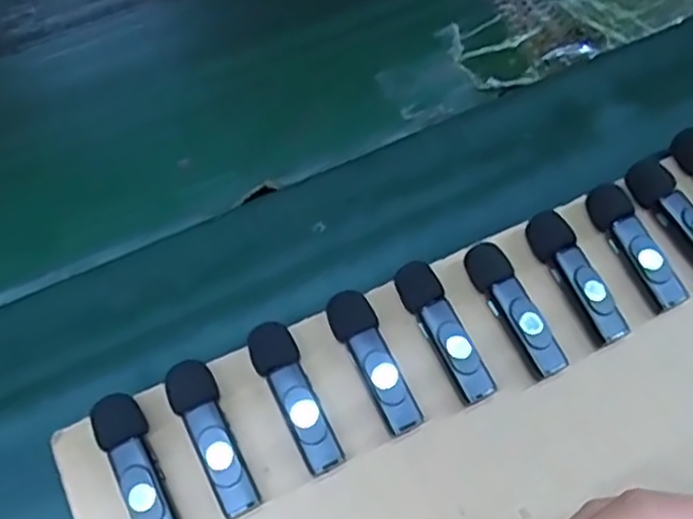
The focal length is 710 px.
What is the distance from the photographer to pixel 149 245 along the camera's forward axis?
13.79 inches

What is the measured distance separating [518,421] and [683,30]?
0.879 ft

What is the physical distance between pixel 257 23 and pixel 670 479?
0.401 meters

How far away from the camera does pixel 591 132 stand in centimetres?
36.9

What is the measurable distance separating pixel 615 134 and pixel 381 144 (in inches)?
4.73

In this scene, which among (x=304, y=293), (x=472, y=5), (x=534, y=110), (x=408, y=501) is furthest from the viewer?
(x=472, y=5)

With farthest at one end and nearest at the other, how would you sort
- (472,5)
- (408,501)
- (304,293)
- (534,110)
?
(472,5)
(534,110)
(304,293)
(408,501)

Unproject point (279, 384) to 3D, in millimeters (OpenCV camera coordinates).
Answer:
(-28, 52, 292)

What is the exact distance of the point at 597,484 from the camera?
290mm

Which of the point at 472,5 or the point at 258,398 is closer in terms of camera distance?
the point at 258,398

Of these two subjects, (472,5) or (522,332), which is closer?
(522,332)

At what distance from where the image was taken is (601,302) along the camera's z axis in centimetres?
31.0

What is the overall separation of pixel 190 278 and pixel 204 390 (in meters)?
0.064

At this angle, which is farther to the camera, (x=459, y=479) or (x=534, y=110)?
(x=534, y=110)

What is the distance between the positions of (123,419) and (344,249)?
122 millimetres

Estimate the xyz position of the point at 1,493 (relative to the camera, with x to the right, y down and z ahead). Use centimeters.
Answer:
(-13.6, 9.2, 28.0)

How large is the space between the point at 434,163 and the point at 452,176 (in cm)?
1.5

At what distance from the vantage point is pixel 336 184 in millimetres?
358

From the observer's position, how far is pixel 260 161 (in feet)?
1.268

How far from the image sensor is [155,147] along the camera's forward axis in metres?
0.427

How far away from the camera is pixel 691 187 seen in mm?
352

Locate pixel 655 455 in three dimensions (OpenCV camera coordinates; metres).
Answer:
(0.129, 0.082, 0.297)

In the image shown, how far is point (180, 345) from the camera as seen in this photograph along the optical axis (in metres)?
0.311
